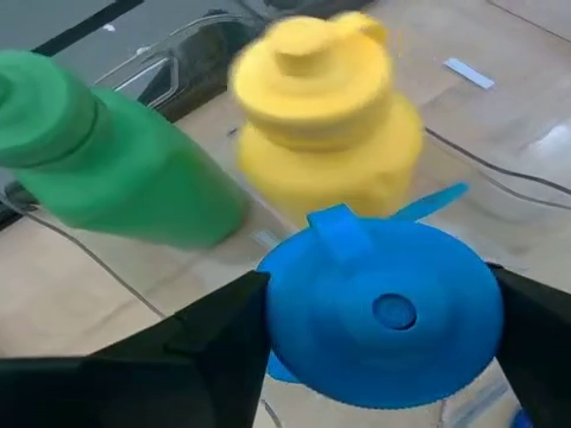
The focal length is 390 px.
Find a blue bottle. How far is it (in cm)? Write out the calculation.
Location: (382, 312)
Edge pixels: (267, 316), (500, 295)
Size in the image = √((500 − 267)² + (316 − 295)²) = 234 px
Actual size ≈ 5.3 cm
Depth = focal length × actual size ÷ size in the image = 390 × 5.3 ÷ 234 = 8.8 cm
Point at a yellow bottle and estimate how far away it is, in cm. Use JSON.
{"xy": [325, 119], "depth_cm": 14.4}
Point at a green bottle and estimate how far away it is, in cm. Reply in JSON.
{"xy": [83, 161], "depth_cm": 16.1}
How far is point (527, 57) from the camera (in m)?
0.287
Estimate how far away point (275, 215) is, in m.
0.266
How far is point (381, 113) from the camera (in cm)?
15.5
